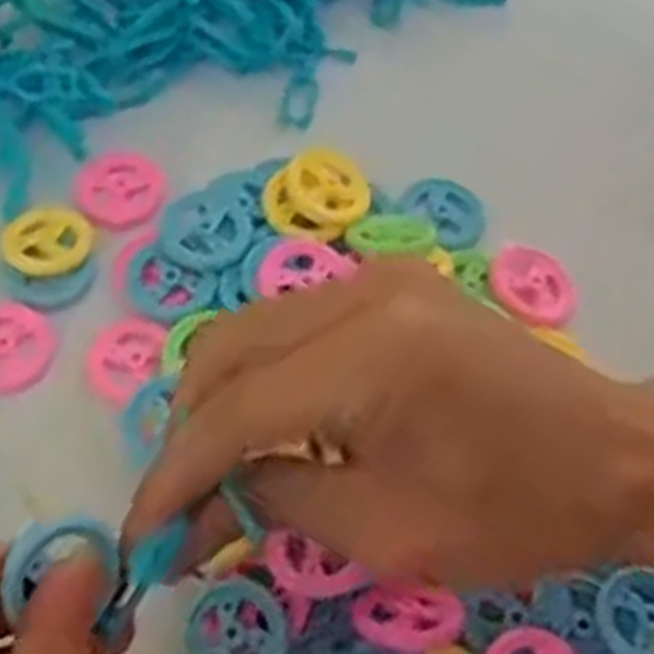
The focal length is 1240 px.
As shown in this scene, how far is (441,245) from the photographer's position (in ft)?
1.350

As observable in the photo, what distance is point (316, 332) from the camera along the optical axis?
0.265 meters

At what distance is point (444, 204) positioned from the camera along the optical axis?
0.430m

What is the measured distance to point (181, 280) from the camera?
0.397 metres

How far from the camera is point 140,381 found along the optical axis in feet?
1.254

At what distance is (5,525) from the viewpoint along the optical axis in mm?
359

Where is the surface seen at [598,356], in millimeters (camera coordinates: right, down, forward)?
(95, 10, 446)

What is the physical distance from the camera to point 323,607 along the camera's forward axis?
340 millimetres

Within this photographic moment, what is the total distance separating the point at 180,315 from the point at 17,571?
0.130m

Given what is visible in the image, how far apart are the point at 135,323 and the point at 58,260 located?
3.3 centimetres

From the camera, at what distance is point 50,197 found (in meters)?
0.411

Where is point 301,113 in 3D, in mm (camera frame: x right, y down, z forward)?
(-10, -78, 450)

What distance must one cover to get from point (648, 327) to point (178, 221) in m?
0.168

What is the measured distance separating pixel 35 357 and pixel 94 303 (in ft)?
0.089

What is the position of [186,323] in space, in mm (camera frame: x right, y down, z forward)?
(-44, -1, 390)

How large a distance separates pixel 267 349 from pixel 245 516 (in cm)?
4.1

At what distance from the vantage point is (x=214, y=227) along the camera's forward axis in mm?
404

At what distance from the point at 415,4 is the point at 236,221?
13.5cm
